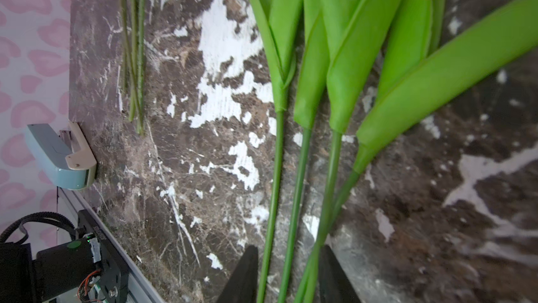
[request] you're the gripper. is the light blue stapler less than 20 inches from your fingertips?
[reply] yes
